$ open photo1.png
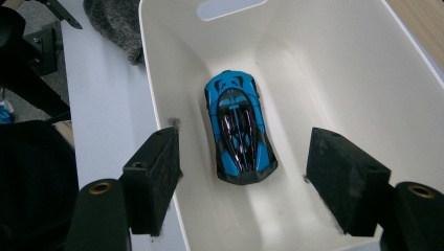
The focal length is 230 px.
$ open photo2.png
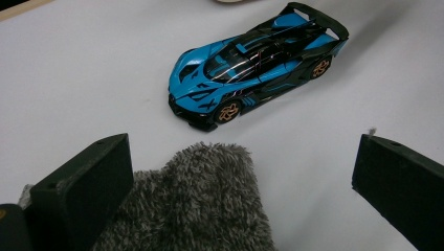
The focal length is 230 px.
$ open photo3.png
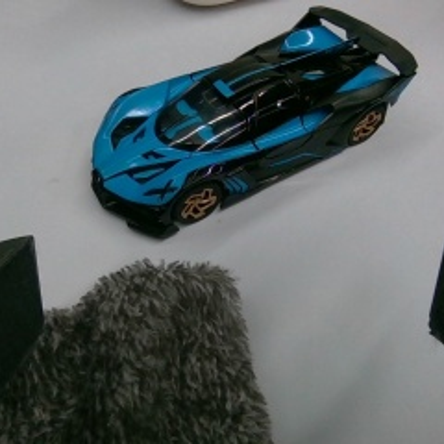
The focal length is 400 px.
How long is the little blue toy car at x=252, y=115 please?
around 155 mm
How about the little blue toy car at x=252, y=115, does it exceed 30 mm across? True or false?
true
